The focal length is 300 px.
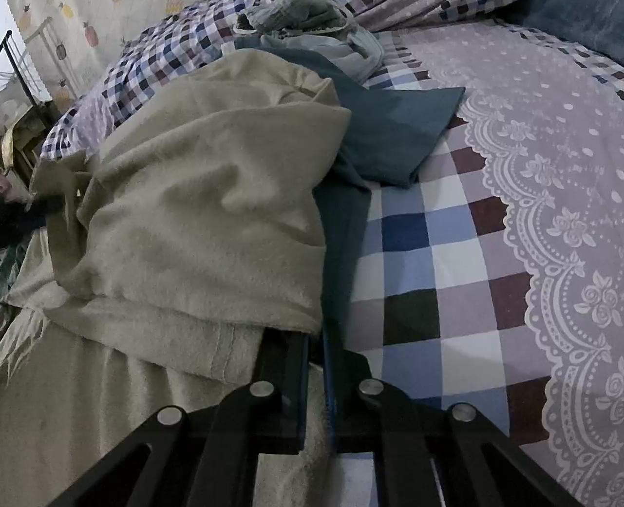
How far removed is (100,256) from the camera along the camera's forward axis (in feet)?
0.437

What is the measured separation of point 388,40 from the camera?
40.8 cm

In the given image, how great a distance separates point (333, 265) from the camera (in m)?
0.145

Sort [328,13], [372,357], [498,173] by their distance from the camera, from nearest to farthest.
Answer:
[372,357] → [498,173] → [328,13]

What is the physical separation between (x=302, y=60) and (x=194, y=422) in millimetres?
294

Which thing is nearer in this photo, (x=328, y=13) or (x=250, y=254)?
(x=250, y=254)

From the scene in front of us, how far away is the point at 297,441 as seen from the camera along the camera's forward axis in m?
0.063

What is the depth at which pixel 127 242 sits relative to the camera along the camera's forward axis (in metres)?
0.126

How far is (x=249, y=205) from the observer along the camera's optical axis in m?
0.124

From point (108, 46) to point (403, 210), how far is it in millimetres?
1421

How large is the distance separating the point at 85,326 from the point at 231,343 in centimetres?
10.7

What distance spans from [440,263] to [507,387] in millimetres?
64

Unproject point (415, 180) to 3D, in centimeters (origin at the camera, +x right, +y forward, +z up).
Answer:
(6.1, 16.8, 4.3)

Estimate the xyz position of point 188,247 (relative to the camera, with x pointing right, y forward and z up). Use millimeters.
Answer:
(-52, 118, 3)

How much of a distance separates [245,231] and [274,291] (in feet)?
0.092

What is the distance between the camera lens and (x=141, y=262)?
0.401ft

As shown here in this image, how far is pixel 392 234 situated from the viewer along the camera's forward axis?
150mm

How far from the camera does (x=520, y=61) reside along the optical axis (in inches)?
9.33

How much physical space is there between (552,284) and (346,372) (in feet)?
0.312

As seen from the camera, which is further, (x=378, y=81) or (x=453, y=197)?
(x=378, y=81)

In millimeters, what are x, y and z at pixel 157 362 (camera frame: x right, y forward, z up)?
(-74, 123, -52)

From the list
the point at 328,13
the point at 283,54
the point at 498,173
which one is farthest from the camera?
the point at 328,13

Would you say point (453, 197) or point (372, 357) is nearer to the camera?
point (372, 357)
